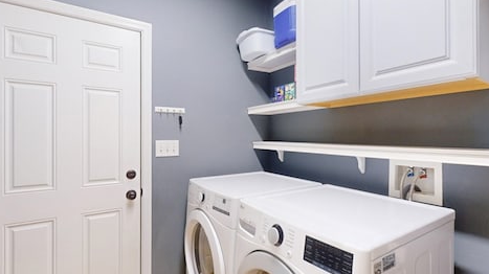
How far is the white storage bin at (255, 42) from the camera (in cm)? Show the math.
Opposite edges: (237, 44), (274, 44)
True span ~ 27.8 cm
Span in pixels = 274 - 237 = 37 px
Focal length ~ 260 px
Depth = focal length * true span / span in pixels = 260 * 27.8 / 37 = 195.4 cm
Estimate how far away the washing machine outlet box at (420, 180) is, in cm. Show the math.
Opposite edges: (388, 182), (442, 182)
True span ~ 26.8 cm
Span in pixels = 442 - 388 = 54 px
Depth = focal length * true span / span in pixels = 260 * 26.8 / 54 = 129.0 cm
